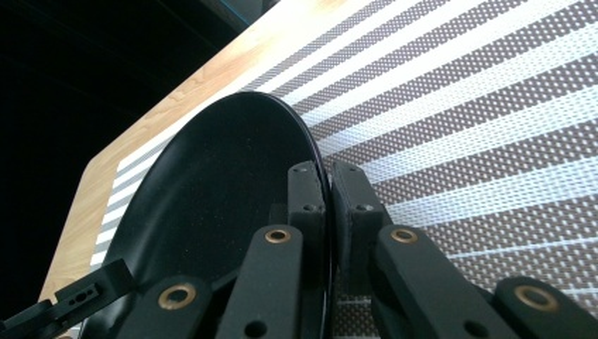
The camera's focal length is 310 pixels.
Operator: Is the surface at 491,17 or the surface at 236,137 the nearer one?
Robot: The surface at 491,17.
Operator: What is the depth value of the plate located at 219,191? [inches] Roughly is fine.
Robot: Around 8 in.
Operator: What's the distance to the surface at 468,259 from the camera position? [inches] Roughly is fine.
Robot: Around 4 in.
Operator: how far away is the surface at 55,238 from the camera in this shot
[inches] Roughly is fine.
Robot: Around 40 in.
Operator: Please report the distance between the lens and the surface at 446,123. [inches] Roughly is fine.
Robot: Around 5 in.
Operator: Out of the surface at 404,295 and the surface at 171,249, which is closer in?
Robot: The surface at 404,295.
